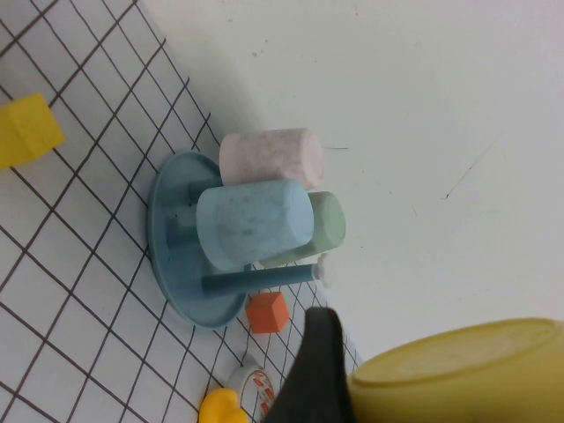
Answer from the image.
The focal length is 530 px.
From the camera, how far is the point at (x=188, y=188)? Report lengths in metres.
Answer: 0.529
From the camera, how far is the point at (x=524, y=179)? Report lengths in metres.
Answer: 0.621
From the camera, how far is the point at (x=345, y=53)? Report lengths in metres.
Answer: 0.567
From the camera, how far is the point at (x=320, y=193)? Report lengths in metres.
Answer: 0.513
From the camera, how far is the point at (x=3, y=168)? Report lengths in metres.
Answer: 0.365
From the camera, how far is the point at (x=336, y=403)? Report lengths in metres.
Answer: 0.080
